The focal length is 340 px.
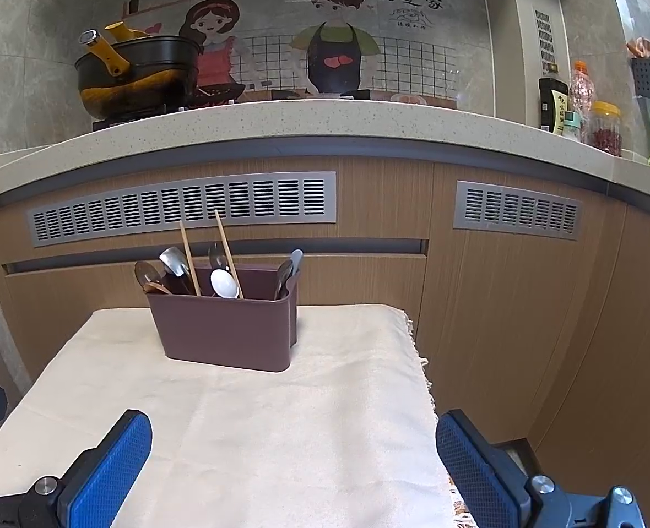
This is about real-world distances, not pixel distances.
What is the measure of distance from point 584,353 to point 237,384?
0.717m

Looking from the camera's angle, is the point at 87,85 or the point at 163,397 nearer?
the point at 163,397

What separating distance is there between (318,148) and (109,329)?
0.446 metres

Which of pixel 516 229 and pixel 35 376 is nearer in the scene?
pixel 516 229

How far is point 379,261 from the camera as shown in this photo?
1.793ft

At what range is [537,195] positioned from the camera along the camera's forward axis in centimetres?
51.1

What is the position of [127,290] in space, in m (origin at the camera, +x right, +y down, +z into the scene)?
(-0.358, 0.040, 0.543)

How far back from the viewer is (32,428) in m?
0.260

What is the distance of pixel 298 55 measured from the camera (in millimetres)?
908

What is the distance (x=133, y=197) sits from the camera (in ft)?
1.598

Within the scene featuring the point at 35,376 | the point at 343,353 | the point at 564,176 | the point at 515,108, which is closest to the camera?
the point at 343,353

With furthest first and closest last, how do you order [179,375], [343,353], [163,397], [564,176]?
[564,176], [343,353], [179,375], [163,397]

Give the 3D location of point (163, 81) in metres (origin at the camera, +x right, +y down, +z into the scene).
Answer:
(-0.333, -0.413, 0.602)

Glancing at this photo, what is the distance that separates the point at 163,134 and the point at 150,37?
0.337 meters

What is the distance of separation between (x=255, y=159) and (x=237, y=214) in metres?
0.092

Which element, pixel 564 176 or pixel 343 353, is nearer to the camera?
pixel 343 353

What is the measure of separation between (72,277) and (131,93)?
406 mm

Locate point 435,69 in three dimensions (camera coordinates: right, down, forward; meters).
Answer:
(0.366, -0.638, 0.930)

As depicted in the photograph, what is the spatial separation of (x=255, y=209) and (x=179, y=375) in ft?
0.876

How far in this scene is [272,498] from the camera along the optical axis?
0.235m

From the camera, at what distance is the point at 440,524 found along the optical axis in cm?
20.3

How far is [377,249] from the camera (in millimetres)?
548

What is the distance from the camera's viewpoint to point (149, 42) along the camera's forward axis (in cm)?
53.4
